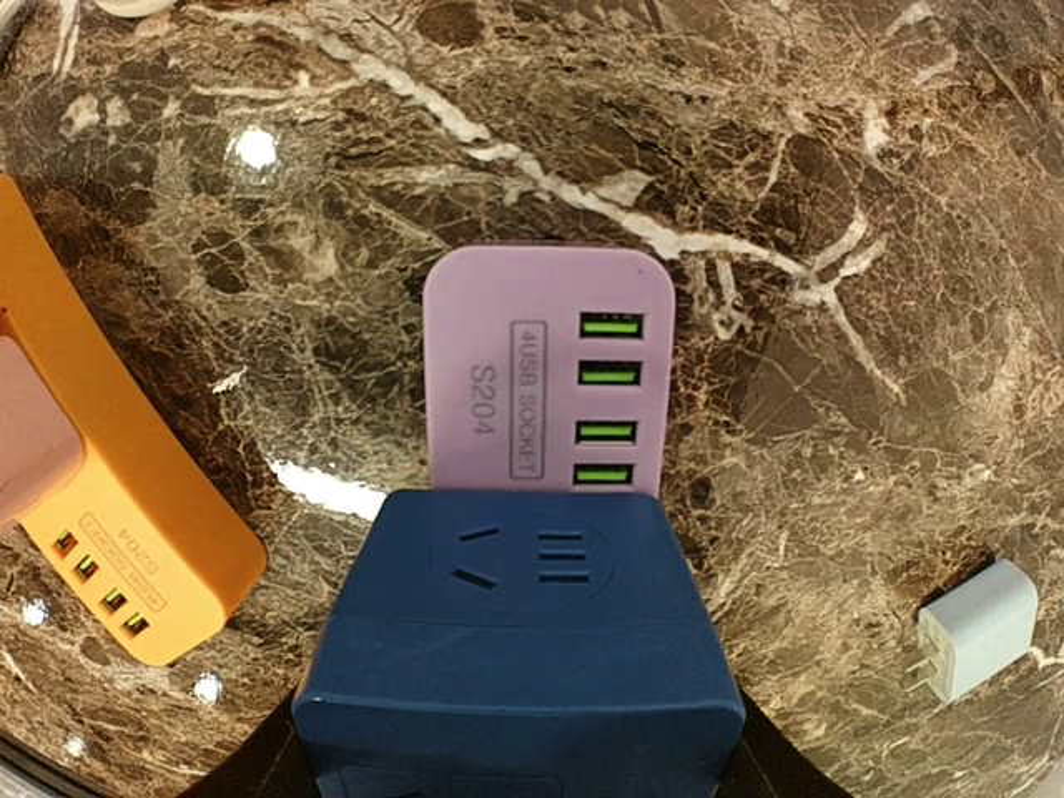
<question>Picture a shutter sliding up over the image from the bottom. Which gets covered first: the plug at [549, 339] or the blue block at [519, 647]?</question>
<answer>The blue block</answer>
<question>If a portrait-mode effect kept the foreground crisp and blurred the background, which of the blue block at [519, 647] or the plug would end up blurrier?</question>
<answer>The plug</answer>
